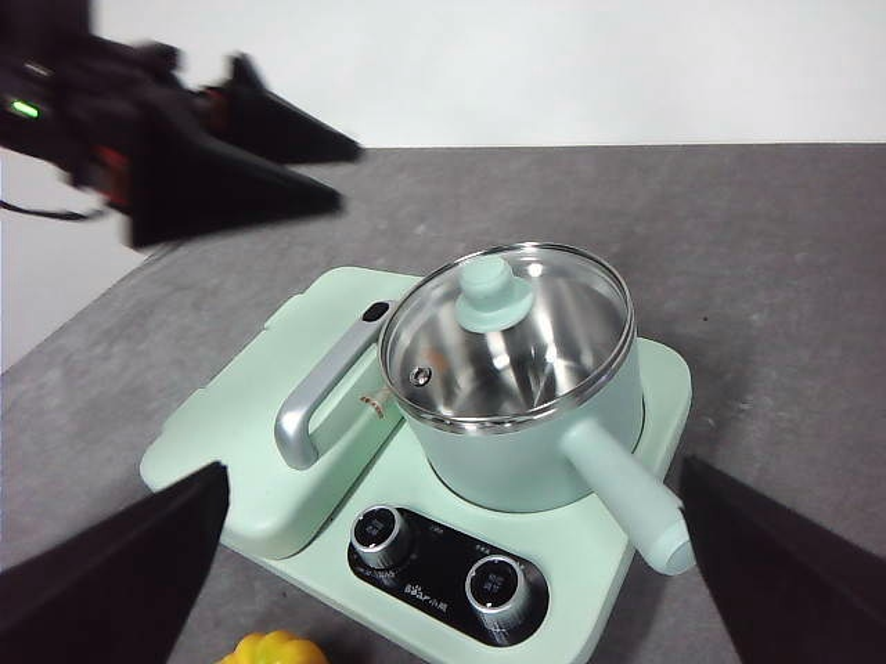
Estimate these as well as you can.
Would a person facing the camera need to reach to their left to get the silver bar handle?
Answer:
No
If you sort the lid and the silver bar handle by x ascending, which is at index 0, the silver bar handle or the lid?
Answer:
The silver bar handle
